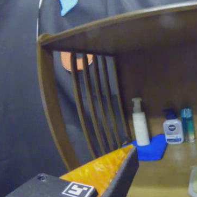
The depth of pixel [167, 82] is 0.505 m.
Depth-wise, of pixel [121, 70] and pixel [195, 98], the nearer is pixel [195, 98].
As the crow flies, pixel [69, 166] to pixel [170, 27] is 0.370 m.
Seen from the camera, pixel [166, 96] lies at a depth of 0.518 m.
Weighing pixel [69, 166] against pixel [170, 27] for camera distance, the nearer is pixel [170, 27].
